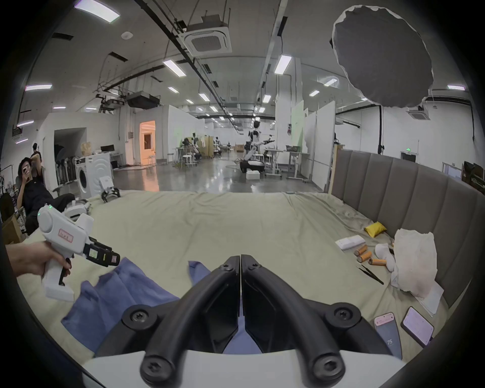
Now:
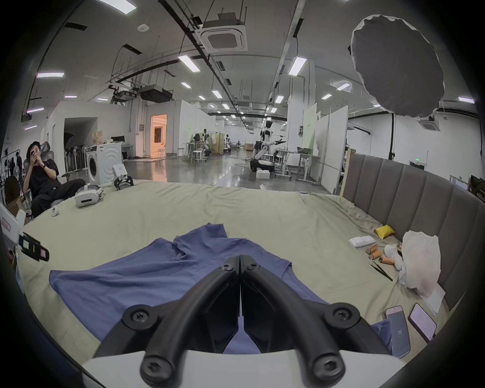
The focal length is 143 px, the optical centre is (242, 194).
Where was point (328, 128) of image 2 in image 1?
[316, 125]
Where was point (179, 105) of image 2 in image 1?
[166, 110]
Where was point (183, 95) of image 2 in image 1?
[170, 100]
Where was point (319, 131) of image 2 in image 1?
[307, 128]
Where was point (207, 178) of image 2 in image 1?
[198, 183]
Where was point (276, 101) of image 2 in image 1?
[264, 100]
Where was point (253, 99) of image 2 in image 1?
[241, 100]
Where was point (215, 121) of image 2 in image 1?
[205, 124]
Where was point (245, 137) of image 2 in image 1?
[235, 138]
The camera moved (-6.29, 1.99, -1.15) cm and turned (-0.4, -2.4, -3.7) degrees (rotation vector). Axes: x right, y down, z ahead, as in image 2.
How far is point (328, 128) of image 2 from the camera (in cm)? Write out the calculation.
Same point in image 1: (316, 125)
Lens distortion: too large to triangulate
Estimated depth ≈ 269.6 cm
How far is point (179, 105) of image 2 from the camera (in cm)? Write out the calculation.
Same point in image 1: (166, 110)
Lens distortion: too large to triangulate
Estimated depth ≈ 553.7 cm
